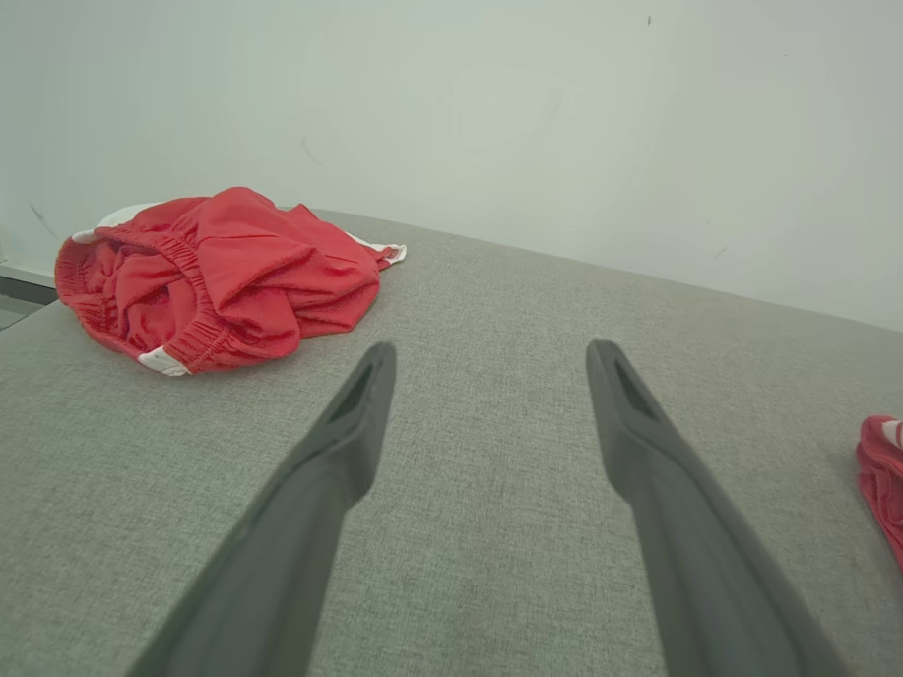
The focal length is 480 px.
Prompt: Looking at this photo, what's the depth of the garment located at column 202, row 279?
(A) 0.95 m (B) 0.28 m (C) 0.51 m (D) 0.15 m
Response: B

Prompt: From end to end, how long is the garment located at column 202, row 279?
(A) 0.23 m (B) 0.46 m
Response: A

